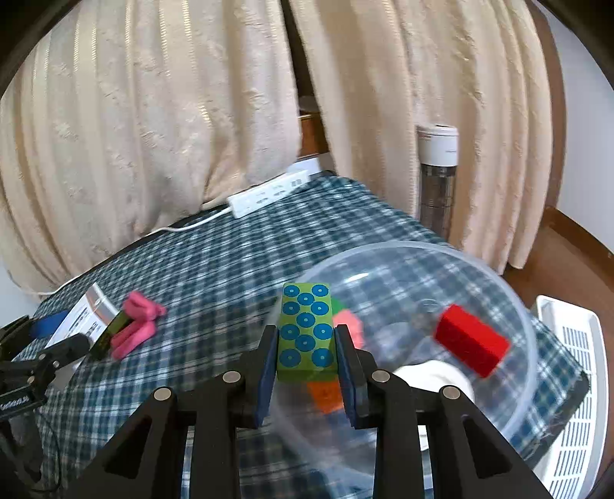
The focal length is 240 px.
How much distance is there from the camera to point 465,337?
0.14 m

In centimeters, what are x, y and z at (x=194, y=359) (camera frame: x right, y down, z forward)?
(-11.9, 9.2, 21.4)

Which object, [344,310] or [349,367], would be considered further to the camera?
[344,310]

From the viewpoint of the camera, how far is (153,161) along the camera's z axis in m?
0.37

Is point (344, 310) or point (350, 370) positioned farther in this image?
point (344, 310)

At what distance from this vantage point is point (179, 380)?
19.5 cm

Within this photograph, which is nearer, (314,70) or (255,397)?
(255,397)

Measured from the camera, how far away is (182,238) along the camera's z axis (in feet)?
1.51

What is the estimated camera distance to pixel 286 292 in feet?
0.45

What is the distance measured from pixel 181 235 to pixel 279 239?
0.28 meters

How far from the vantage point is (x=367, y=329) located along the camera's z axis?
0.674 ft

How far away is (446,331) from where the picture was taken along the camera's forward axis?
0.16 metres

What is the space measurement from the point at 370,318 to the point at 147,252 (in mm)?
504

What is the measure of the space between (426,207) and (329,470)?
63.2 centimetres

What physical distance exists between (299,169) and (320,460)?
53.2cm

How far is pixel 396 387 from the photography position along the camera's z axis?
71 mm

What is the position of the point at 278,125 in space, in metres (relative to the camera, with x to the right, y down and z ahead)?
(-0.058, -0.274, 0.385)

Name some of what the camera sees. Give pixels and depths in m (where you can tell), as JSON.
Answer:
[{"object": "clear plastic bowl", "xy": [518, 307]}, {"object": "orange block", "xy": [326, 395], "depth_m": 0.145}, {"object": "red block", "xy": [470, 347], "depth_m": 0.142}, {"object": "pink clip", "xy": [138, 323], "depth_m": 0.241}]
